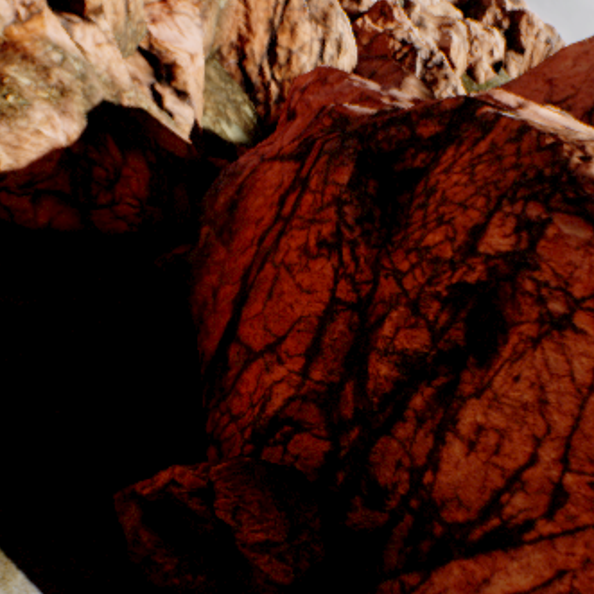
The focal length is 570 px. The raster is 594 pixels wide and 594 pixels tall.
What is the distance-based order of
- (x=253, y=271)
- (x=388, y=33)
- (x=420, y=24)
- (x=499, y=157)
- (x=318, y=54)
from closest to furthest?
(x=499, y=157), (x=253, y=271), (x=318, y=54), (x=388, y=33), (x=420, y=24)

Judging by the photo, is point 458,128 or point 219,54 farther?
point 219,54

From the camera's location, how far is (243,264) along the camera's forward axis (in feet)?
58.0

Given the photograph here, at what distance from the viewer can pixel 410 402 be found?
12.6 m

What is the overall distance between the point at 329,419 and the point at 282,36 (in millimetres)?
28839

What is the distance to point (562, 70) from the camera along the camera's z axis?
38572mm

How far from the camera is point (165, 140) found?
25.0 metres

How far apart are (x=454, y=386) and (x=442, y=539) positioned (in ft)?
11.6

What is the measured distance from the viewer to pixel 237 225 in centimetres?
1914

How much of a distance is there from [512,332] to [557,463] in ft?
9.61

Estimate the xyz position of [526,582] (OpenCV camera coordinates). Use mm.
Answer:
(4819, 5979, 11136)

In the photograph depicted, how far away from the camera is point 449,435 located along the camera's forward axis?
1238cm

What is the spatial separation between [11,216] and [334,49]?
26.3m

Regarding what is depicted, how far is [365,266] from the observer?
44.4ft

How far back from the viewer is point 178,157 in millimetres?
25295

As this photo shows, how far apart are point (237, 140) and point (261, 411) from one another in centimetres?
2127

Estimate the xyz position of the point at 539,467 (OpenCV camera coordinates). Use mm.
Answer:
(5164, 3633, 11529)

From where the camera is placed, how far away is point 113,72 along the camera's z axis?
23.8 metres

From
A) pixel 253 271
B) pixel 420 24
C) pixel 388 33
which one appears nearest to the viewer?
pixel 253 271

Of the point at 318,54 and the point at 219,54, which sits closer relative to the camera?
the point at 219,54

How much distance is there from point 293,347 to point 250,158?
1034 cm

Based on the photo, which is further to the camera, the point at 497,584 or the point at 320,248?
the point at 320,248

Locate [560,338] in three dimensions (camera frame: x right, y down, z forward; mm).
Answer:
(5467, 871, 11434)
